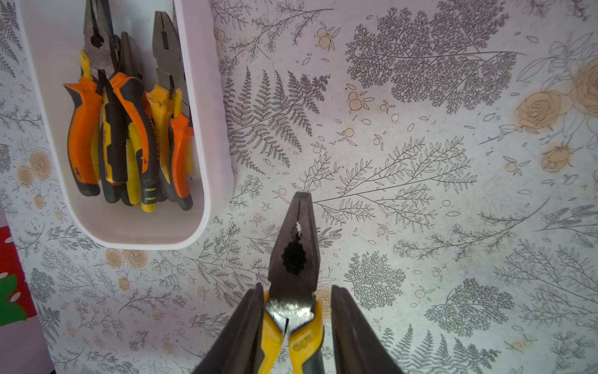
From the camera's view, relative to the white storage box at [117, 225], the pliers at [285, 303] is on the right.
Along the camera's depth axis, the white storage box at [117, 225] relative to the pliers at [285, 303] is farther.
